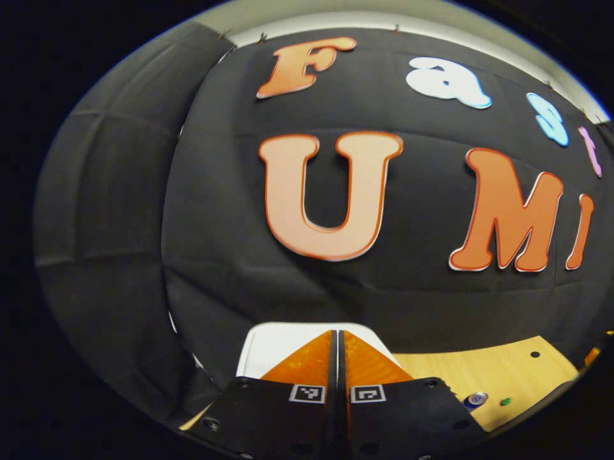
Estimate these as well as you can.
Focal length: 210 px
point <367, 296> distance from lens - 471mm.
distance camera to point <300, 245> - 500mm.
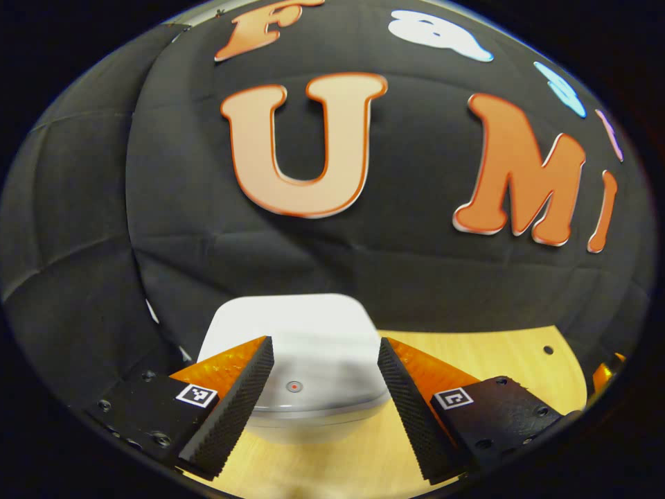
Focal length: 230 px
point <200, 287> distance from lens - 492mm.
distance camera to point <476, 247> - 350mm.
